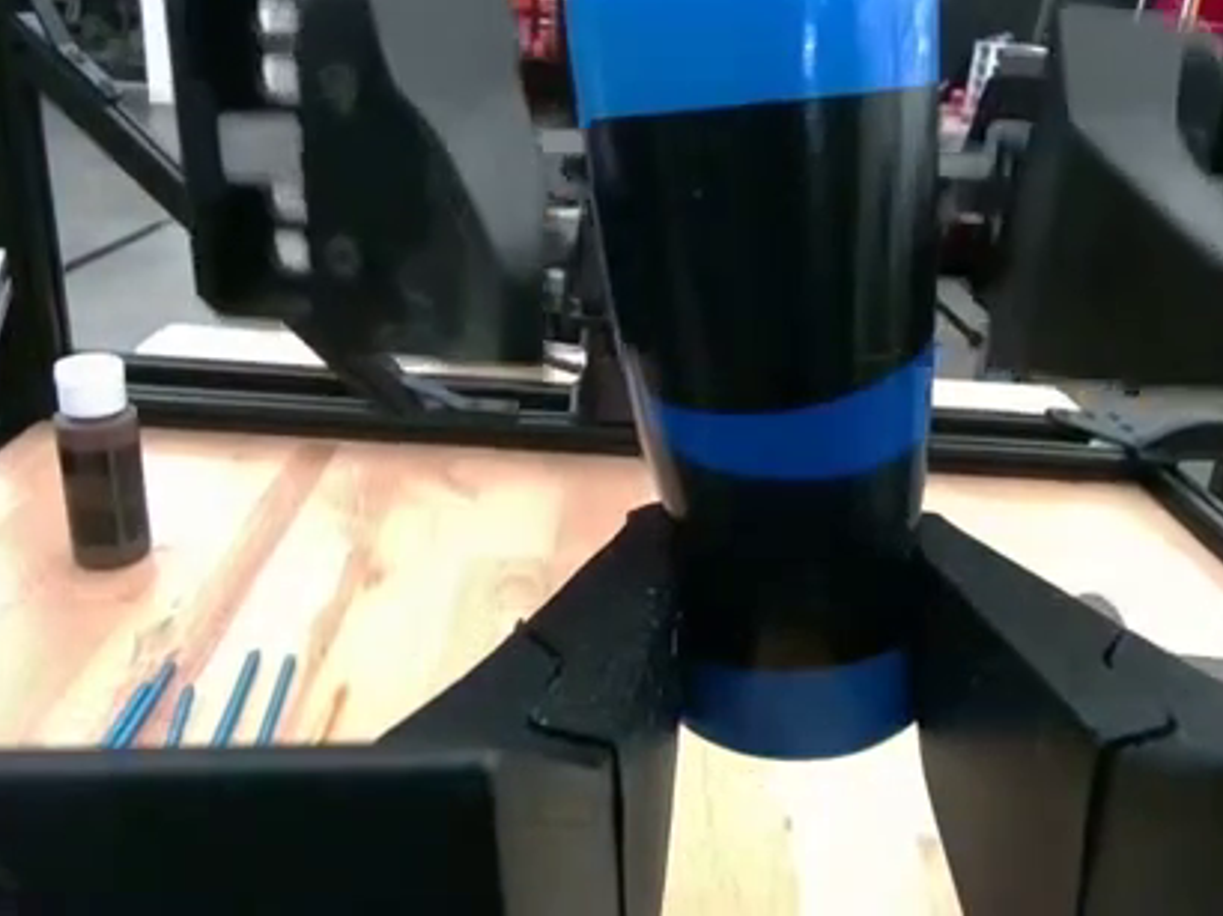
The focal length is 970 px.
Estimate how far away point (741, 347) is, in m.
0.086
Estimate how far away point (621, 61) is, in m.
0.082
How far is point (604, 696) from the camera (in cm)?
6.4
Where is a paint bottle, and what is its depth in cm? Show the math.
Position in the image: (762, 234)
Endpoints: (612, 301), (932, 301)
Span in the image = 932 - 612 = 320 px
Physical span ≈ 3.0 cm
Depth = focal length × physical span / span in the image = 970 × 3.0 / 320 = 9.1 cm
